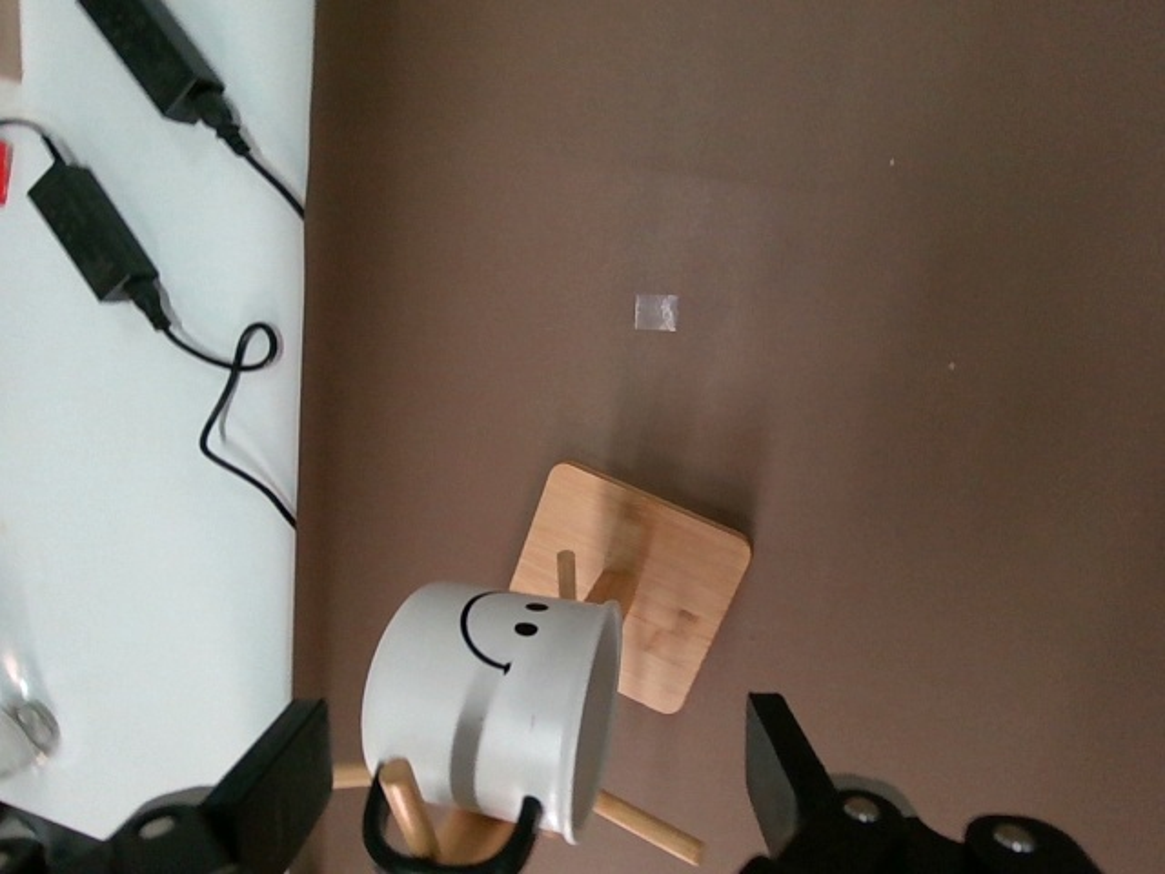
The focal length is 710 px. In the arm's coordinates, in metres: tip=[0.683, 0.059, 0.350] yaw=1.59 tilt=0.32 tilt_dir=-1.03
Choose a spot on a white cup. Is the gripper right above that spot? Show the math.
White cup: pixel (492, 687)
Spot straight below the gripper: (714, 412)
Gap right in the picture: about -0.042 m
Gap up in the picture: about -0.039 m
Picture right, in the arm's axes = (cos(yaw), sin(yaw)) = (cos(1.59), sin(1.59)) = (-0.019, 1.000)
Picture up, in the arm's axes = (-sin(yaw), cos(yaw)) = (-1.000, -0.019)
Move = gap right * picture right + gap up * picture up = -0.042 * (-0.019, 1.000) + (-0.039) * (-1.000, -0.019) = (0.040, -0.041) m
Goal = tip + move = (0.683, 0.059) + (0.040, -0.041) = (0.723, 0.018) m
Length of the move = sqrt(0.040^2 + (-0.041)^2) = 0.057 m
Lined up (within 0.02 m)? 0.057 >= 0.02, so no
